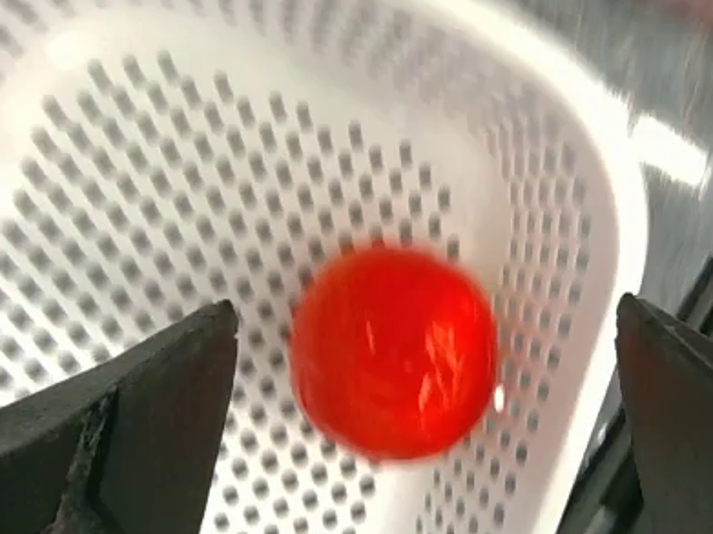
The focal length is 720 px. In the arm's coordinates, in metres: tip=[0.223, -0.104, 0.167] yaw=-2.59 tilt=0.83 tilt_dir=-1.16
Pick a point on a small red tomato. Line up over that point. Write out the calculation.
Small red tomato: at (392, 352)
Going straight down, the gripper lands at: (389, 269)
Offset right in the picture ~ 0.000 m
Offset up in the picture ~ -0.026 m
Picture right, in the arm's axes = (cos(yaw), sin(yaw)) = (cos(-2.59), sin(-2.59)) = (-0.852, -0.524)
Picture up, in the arm's axes = (-sin(yaw), cos(yaw)) = (0.524, -0.852)
Move = offset right * picture right + offset up * picture up = 0.000 * (-0.852, -0.524) + (-0.026) * (0.524, -0.852) = (-0.014, 0.022) m
Goal = tip + move = (0.223, -0.104) + (-0.014, 0.022) = (0.209, -0.082) m
Distance to move = sqrt((-0.014)**2 + 0.022**2) = 0.026 m
Lined up already (within 0.02 m)? 0.026 >= 0.02, so no
